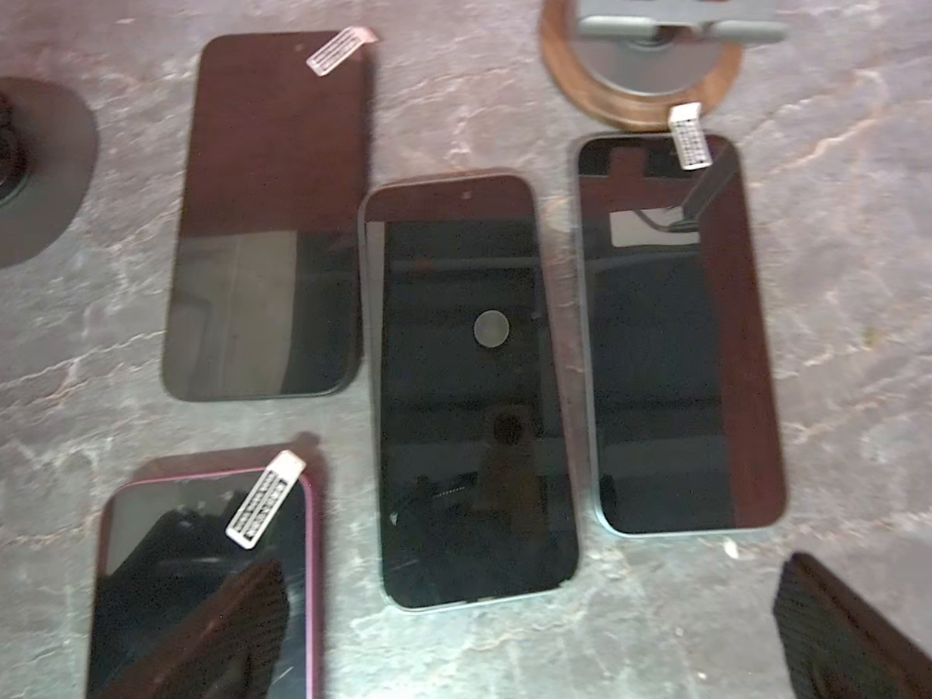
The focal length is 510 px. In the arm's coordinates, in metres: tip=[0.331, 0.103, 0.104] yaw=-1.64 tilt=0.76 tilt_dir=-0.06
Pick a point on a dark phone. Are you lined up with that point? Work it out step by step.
Dark phone: pixel (475, 494)
Where the gripper would land if lowered vertically: (522, 530)
Gap right in the image ≈ -0.016 m
Gap up in the image ≈ 0.012 m
Image right, in the arm's axes = (cos(yaw), sin(yaw)) = (cos(-1.64), sin(-1.64)) = (-0.069, -0.998)
Image up, in the arm's axes = (-sin(yaw), cos(yaw)) = (0.998, -0.069)
Move = gap right * image right + gap up * image up = -0.016 * (-0.069, -0.998) + 0.012 * (0.998, -0.069) = (0.013, 0.015) m
Target = tip + move = (0.331, 0.103) + (0.013, 0.015) = (0.344, 0.118) m
Distance to move = sqrt(0.013^2 + 0.015^2) = 0.01985 m
Lined up (within 0.02 m)? 0.01985 < 0.02, so yes
